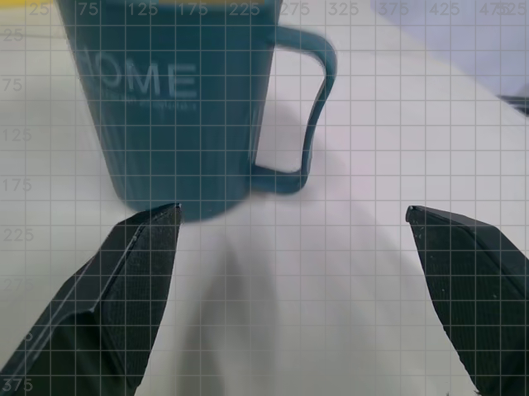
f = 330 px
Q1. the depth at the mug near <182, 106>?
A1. The mug near <182, 106> sits 110 millimetres from the camera.

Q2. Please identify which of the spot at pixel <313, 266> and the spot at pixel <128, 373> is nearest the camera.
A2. Of the spot at pixel <313, 266> and the spot at pixel <128, 373>, the camera is closer to the spot at pixel <128, 373>.

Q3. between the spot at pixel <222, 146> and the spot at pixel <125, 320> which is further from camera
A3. Of the pair the spot at pixel <222, 146> and the spot at pixel <125, 320>, the one farther out is the spot at pixel <222, 146>.

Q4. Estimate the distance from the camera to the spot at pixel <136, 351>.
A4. From where the picture was taken, the spot at pixel <136, 351> is about 67 millimetres away.

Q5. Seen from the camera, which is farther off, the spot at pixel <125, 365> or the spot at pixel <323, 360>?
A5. Of the two, the spot at pixel <125, 365> and the spot at pixel <323, 360>, the farther is the spot at pixel <323, 360>.

